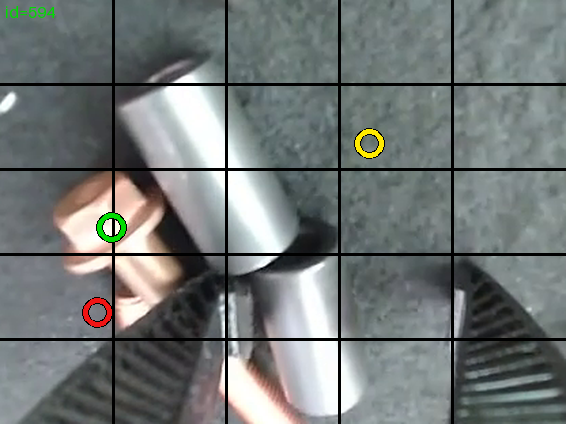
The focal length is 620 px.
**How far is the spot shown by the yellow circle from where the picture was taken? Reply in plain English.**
Maybe 0.119 m.

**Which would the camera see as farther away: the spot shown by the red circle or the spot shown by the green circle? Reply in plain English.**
The more distant is the spot shown by the red circle.

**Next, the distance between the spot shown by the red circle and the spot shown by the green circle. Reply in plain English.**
About 0.034 m.

